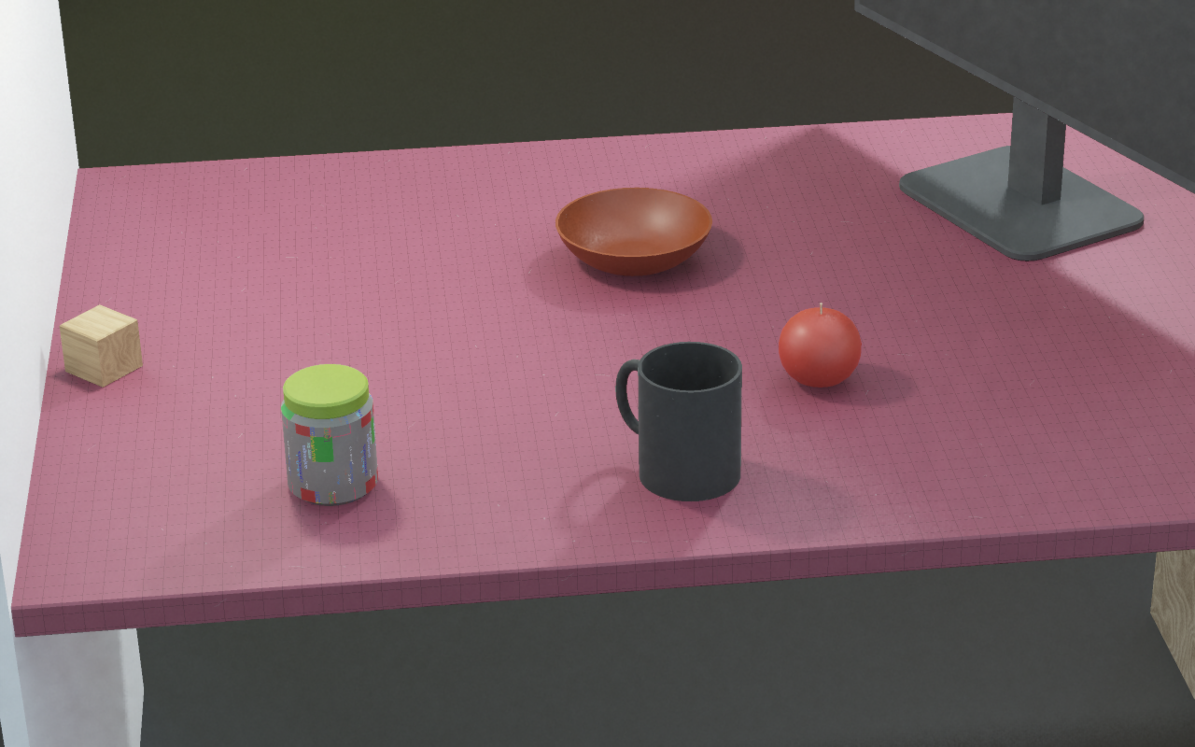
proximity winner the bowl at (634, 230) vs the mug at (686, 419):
The mug
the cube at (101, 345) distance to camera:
239 cm
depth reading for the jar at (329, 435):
219 cm
